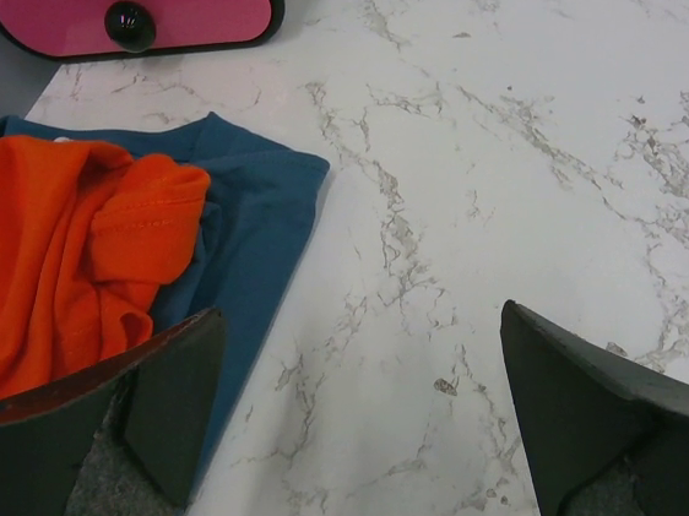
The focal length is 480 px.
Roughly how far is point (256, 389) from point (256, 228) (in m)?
0.079

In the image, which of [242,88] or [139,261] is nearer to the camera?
[139,261]

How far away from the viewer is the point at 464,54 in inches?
12.77

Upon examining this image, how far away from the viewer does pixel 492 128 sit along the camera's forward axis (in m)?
0.287

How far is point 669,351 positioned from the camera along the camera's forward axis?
208mm

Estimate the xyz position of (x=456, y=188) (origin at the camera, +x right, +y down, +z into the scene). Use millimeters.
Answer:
(63, -39, 267)

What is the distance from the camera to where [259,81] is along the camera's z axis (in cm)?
32.9

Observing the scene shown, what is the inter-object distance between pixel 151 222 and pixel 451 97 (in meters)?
0.199

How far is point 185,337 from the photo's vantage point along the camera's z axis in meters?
0.119

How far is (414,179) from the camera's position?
0.272 meters

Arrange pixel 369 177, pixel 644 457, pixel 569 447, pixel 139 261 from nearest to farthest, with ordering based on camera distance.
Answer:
pixel 644 457 < pixel 569 447 < pixel 139 261 < pixel 369 177

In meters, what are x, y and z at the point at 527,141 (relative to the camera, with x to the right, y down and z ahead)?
(0.108, -0.069, 0.279)

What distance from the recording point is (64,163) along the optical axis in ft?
0.725

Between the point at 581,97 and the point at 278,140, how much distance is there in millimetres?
191

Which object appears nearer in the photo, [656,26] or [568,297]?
[568,297]

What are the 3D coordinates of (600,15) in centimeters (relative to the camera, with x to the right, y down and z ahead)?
(18.3, -17.4, 33.3)

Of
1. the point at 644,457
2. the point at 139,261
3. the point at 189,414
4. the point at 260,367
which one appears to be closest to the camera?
the point at 644,457

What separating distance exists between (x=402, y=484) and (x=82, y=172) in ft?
0.657

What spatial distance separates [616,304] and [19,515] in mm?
233

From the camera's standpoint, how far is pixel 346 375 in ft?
0.717

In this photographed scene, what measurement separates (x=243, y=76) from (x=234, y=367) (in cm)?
20.9

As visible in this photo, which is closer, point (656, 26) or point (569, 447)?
point (569, 447)

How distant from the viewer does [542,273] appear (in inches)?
9.21
